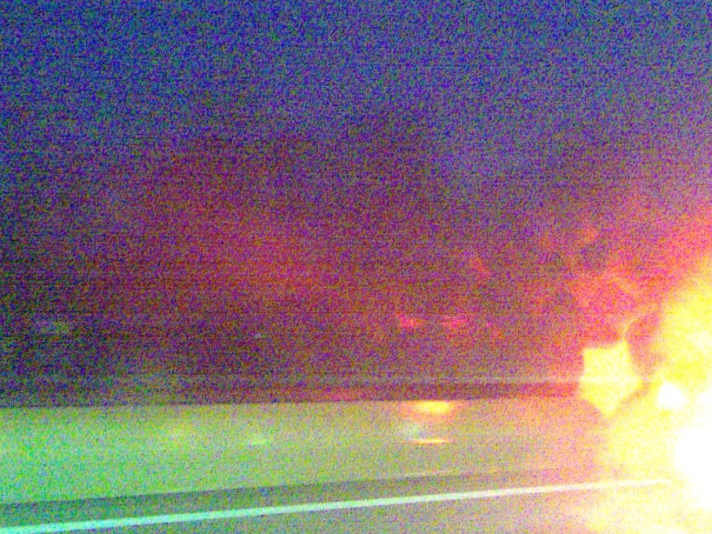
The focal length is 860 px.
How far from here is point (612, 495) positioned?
197 inches

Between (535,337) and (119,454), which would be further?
(119,454)

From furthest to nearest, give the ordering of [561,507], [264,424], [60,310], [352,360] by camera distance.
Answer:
[60,310] > [352,360] > [264,424] > [561,507]

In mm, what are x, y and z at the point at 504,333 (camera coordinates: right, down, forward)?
(975, 413, 5555)

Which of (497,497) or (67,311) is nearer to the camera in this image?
(497,497)

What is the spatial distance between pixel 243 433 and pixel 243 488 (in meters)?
0.53

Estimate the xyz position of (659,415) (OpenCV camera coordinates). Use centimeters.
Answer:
(187, 88, 505)

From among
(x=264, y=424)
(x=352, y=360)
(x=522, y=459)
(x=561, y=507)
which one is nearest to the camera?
(x=561, y=507)

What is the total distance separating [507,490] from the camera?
5.08 metres

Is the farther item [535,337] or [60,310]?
[60,310]

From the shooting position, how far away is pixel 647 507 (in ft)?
17.0

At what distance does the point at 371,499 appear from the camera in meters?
8.05

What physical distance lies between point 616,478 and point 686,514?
76 cm

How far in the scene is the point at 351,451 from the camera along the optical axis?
9.03m

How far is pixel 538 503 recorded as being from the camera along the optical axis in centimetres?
497

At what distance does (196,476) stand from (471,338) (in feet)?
11.6

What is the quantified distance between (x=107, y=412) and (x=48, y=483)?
0.76m

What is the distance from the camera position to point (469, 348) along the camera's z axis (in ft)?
20.5

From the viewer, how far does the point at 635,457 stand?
16.4 ft

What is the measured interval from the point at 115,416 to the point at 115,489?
0.65 meters

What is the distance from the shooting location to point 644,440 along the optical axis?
5077mm

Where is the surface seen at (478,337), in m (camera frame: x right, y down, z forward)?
(0.88, 0.48, 6.05)

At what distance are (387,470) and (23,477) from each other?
3.29 metres
